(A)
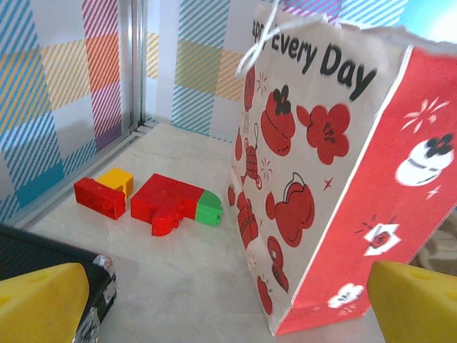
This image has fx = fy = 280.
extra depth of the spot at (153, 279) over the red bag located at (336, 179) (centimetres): 12
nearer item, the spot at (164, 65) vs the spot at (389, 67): spot at (389, 67)
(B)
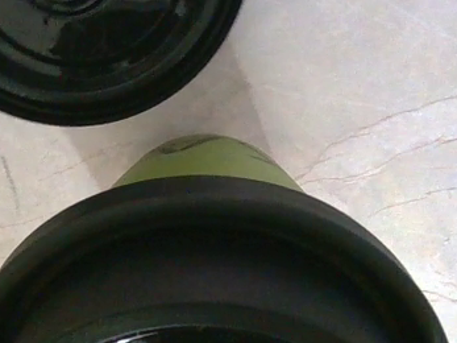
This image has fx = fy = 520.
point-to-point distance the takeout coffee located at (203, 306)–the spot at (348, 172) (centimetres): 14
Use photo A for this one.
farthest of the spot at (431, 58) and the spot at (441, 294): spot at (431, 58)
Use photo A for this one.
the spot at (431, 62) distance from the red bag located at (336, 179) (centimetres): 8
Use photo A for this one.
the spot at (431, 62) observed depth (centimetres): 13
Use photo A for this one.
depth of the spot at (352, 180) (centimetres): 17
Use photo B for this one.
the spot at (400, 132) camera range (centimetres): 19
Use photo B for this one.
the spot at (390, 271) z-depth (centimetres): 8
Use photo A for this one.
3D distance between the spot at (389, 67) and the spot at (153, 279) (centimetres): 28
